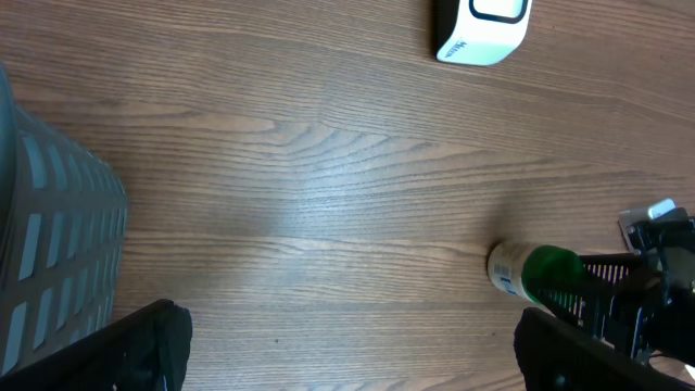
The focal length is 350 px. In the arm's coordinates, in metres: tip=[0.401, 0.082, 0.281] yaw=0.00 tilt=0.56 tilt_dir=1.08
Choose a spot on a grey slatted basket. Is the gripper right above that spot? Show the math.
Grey slatted basket: at (63, 199)
Where the gripper would land: (268, 234)
Offset right in the image ≈ -0.114 m
Offset up in the image ≈ 0.032 m
Image right, in the arm's axes = (cos(yaw), sin(yaw)) = (cos(0.00), sin(0.00)) = (1.000, 0.000)
Image up, in the arm's axes = (-sin(yaw), cos(yaw)) = (0.000, 1.000)
Move = offset right · image right + offset up · image up = -0.114 · (1.000, 0.000) + 0.032 · (0.000, 1.000) = (-0.114, 0.032) m
Target = tip + move = (0.401, 0.082) + (-0.114, 0.032) = (0.287, 0.114) m
Length of the move = √((-0.114)² + 0.032²) = 0.118 m
Lined up (within 0.02 m)? 0.118 ≥ 0.02, so no
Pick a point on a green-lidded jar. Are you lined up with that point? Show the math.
Green-lidded jar: at (519, 261)
Where the gripper would land: (268, 234)
Offset right in the image ≈ 0.271 m
Offset up in the image ≈ -0.028 m
Image right, in the arm's axes = (cos(yaw), sin(yaw)) = (cos(0.00), sin(0.00)) = (1.000, 0.000)
Image up, in the arm's axes = (-sin(yaw), cos(yaw)) = (0.000, 1.000)
Move = offset right · image right + offset up · image up = 0.271 · (1.000, 0.000) + (-0.028) · (0.000, 1.000) = (0.271, -0.028) m
Target = tip + move = (0.401, 0.082) + (0.271, -0.028) = (0.672, 0.054) m
Length of the move = √(0.271² + (-0.028)²) = 0.272 m
Lined up (within 0.02 m)? 0.272 ≥ 0.02, so no
